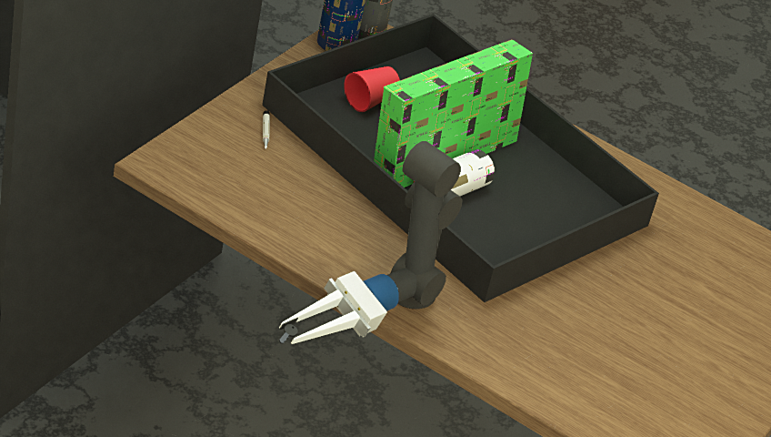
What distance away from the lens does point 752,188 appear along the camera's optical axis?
5.101m

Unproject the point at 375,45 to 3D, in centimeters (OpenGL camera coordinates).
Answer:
(-1.9, 32.0, -381.0)

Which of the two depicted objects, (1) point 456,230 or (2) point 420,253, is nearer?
(2) point 420,253

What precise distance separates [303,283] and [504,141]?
0.545m

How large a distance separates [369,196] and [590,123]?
5.754ft

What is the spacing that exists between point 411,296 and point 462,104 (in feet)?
1.455

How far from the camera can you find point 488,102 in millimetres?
3613

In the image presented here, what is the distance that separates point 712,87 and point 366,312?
2.458 meters

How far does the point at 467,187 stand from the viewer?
11.664ft

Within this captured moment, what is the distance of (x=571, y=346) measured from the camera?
334.3 centimetres

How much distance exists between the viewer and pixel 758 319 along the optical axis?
11.412ft

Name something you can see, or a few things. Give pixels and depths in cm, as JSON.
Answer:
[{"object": "cup", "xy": [368, 86], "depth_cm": 368.0}, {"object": "box", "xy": [455, 107], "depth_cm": 355.4}]

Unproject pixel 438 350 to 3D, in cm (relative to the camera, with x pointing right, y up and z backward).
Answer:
(8.5, -20.9, -328.2)

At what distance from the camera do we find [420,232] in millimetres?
3222

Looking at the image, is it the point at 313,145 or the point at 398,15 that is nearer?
the point at 313,145

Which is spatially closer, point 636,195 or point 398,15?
point 636,195

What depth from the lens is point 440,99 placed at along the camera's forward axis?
351.4 centimetres

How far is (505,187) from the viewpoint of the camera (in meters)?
3.633
